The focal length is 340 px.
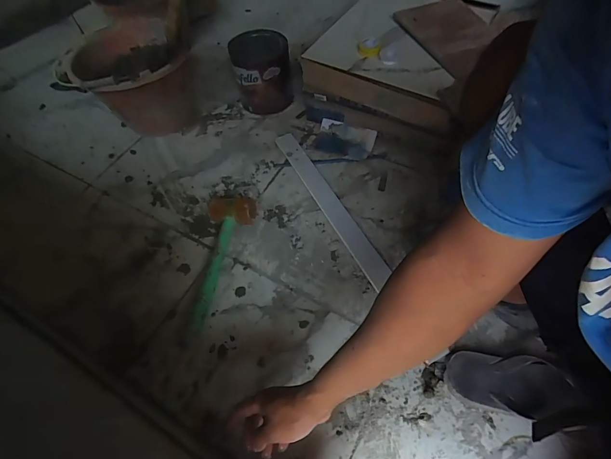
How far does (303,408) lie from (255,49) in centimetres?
83.2

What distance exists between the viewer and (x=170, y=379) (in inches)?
23.69

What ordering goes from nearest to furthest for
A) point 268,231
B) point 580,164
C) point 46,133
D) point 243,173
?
point 580,164, point 268,231, point 243,173, point 46,133

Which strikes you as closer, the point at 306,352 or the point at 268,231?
the point at 306,352

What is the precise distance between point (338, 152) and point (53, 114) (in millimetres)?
902

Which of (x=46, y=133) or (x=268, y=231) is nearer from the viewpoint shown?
(x=268, y=231)

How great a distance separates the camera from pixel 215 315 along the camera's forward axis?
0.655 metres

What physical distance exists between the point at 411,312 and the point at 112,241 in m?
0.693

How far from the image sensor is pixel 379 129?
85.2cm

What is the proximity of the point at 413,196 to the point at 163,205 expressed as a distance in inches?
22.85

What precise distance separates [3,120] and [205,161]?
2.293ft

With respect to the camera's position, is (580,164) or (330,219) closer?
(580,164)

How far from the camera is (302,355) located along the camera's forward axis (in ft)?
1.996

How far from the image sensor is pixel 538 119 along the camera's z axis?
230 mm

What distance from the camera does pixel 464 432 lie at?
21.00 inches

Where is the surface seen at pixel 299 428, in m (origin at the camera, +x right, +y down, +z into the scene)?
(-0.007, 0.238, 0.411)

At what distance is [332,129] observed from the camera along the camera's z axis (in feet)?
2.919

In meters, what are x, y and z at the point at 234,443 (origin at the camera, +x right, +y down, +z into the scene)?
(-0.109, 0.331, 0.530)

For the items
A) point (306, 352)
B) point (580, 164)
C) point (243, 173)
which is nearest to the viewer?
point (580, 164)

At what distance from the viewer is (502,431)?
20.85 inches

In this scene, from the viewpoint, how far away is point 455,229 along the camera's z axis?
1.063ft

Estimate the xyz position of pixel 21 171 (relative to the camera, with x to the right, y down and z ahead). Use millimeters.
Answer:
(-733, -149, 886)

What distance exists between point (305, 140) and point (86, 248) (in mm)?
568
